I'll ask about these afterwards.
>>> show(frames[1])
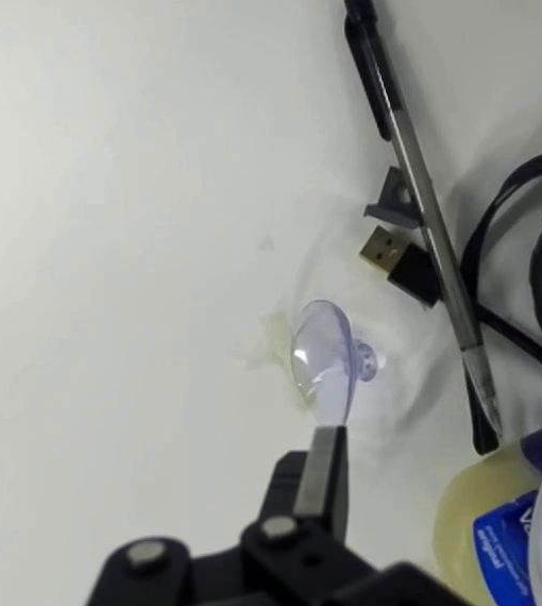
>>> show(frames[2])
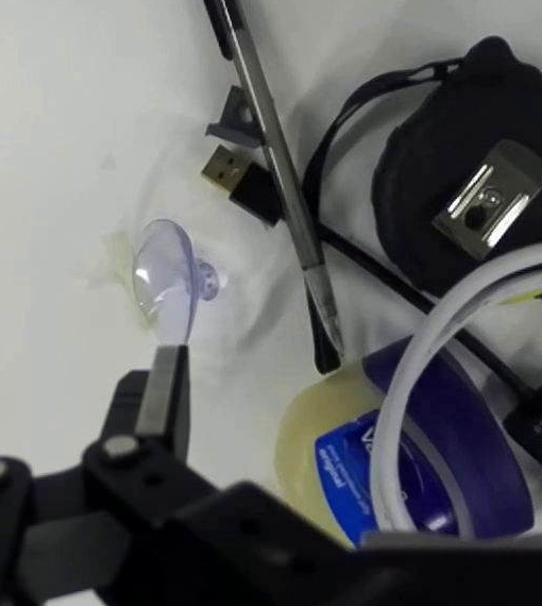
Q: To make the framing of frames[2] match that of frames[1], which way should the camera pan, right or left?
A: left
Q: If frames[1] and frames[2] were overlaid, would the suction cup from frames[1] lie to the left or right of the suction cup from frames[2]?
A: right
